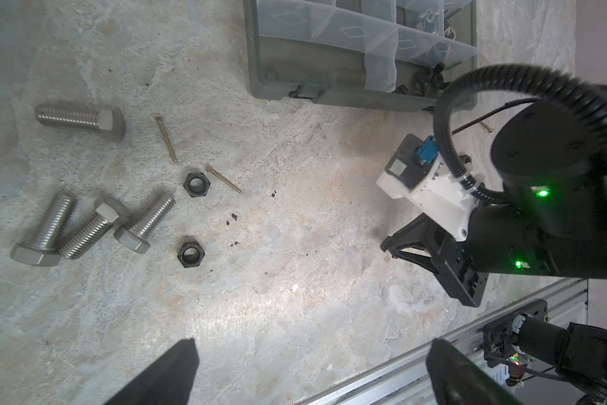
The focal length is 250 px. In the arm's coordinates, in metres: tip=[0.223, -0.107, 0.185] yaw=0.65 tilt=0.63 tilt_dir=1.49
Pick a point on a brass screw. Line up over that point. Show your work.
Brass screw: at (210, 169)
Spot straight below the gripper: (234, 261)
Error right in the picture ≈ -0.022 m
Error up in the picture ≈ 0.086 m
Picture right, in the arm's axes = (cos(yaw), sin(yaw)) = (cos(0.65), sin(0.65)) = (0.796, 0.605)
Picture up, in the arm's axes = (-sin(yaw), cos(yaw)) = (-0.605, 0.796)
Move = error right × picture right + error up × picture up = -0.022 × (0.796, 0.605) + 0.086 × (-0.605, 0.796) = (-0.070, 0.055) m
Target = tip + move = (0.223, -0.107) + (-0.070, 0.055) = (0.153, -0.052) m
Length of the move = √((-0.070)² + 0.055²) = 0.089 m
Lined up before the move (within 0.02 m)? 0.089 ≥ 0.02, so no
